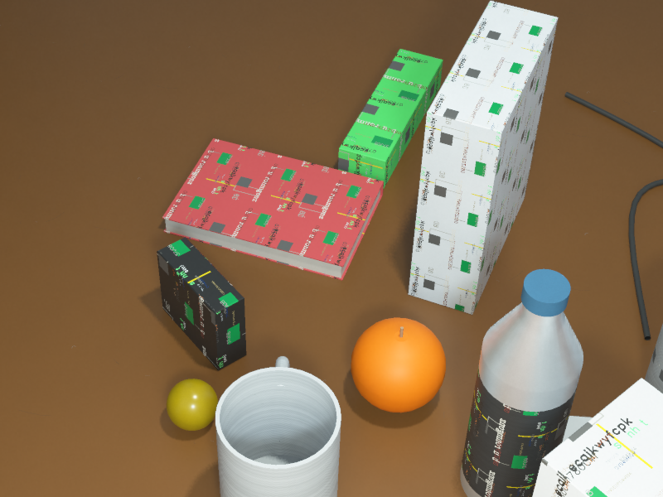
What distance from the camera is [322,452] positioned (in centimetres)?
84.0

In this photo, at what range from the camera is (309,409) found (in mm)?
911

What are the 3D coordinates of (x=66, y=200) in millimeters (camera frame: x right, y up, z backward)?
(-246, 45, -1160)

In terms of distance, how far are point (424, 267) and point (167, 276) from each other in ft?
0.706

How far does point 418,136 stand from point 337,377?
315 millimetres

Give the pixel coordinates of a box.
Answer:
[391, 116]

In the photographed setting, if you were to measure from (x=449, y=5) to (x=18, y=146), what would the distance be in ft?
1.648

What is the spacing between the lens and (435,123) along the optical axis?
94.5cm

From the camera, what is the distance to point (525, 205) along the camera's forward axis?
1.171 meters

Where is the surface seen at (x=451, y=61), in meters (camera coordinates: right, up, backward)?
(0.127, 0.198, -1.323)

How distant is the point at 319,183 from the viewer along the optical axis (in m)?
1.157

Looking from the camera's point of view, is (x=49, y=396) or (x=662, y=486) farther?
(x=49, y=396)

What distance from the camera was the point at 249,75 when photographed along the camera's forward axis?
1.297 m

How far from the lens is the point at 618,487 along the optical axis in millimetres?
746

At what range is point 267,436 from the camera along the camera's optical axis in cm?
94.3

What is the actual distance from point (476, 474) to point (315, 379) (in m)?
0.142

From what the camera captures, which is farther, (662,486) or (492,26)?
(492,26)

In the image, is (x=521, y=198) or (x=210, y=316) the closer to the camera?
(x=210, y=316)

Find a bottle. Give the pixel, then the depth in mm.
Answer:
[522, 391], 827 mm
